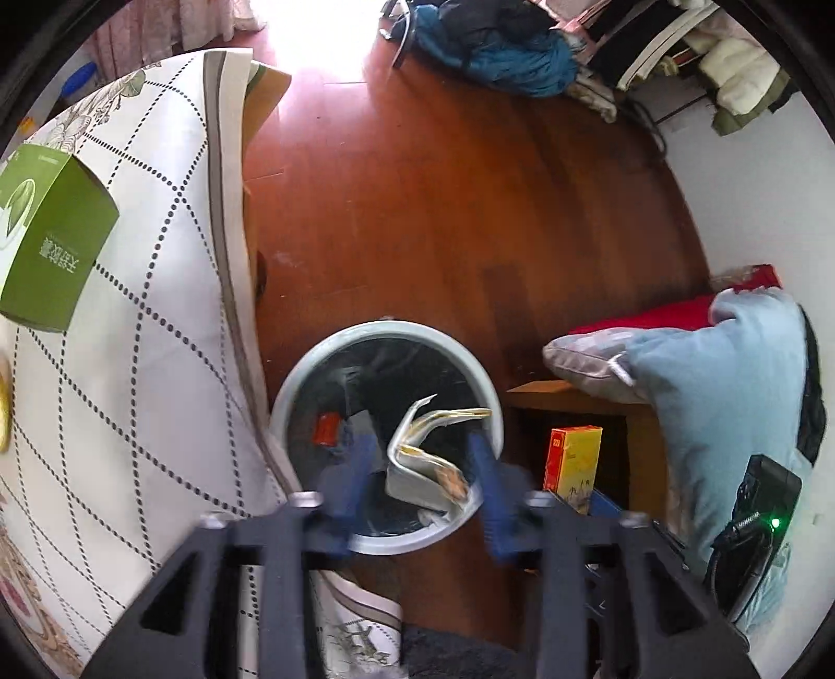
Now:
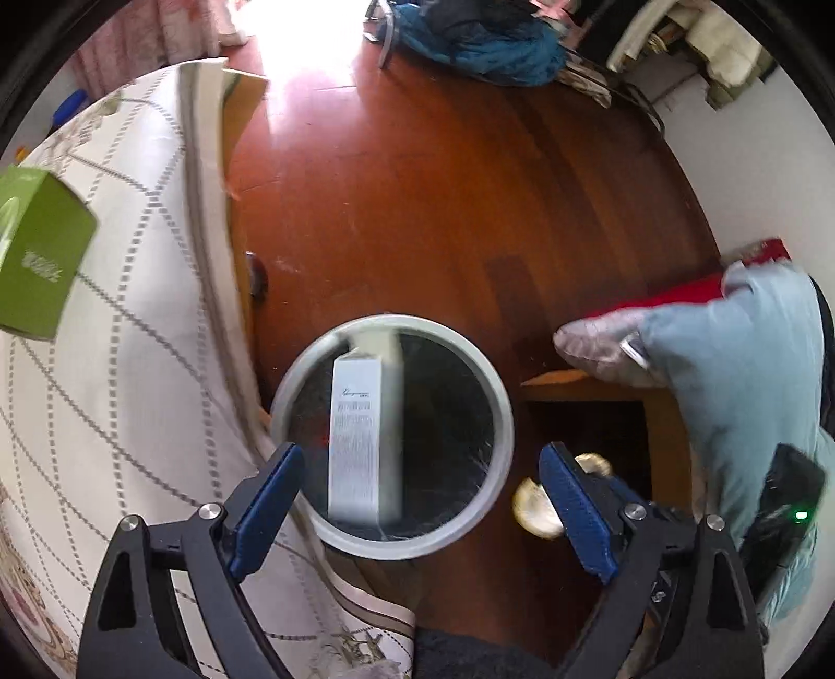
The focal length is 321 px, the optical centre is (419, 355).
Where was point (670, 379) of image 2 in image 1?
[652, 397]
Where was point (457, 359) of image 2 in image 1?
[451, 365]
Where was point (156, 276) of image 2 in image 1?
[181, 274]
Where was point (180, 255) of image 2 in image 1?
[203, 254]
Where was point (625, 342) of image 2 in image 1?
[612, 360]
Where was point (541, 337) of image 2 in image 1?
[532, 347]
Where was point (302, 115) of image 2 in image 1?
[311, 108]
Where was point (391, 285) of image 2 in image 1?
[388, 287]
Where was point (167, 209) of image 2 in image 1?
[191, 205]
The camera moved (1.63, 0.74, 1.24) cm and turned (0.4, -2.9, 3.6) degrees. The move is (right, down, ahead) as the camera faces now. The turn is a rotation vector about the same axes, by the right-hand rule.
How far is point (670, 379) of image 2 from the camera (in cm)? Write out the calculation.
In image 1: (652, 397)
Lens distortion: too large to triangulate
Depth by eye ≈ 24.3 cm
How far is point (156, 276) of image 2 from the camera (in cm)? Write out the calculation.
In image 1: (181, 274)
Lens distortion: too large to triangulate
Depth by eye ≈ 11.1 cm
